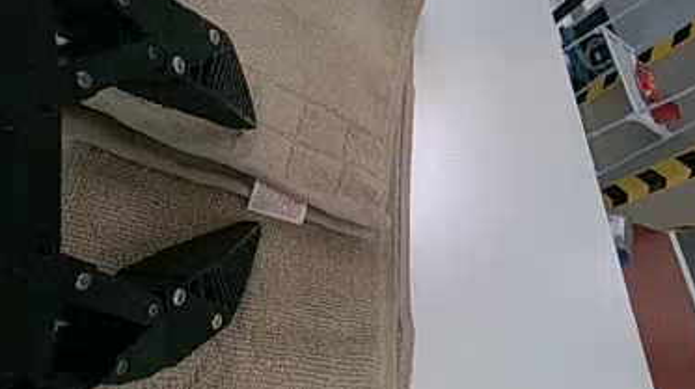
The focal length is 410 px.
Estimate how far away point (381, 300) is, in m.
0.220
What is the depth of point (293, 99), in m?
0.236
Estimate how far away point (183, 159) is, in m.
0.185
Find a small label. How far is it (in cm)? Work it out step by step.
Position in the image: (278, 205)
Edge pixels: (250, 194), (307, 213)
Apparent size = √((307 - 250)² + (213 - 194)²) = 60 px
Real size ≈ 3.0 cm
Depth = focal length · real size / apparent size = 410 · 3.0 / 60 = 20.5 cm
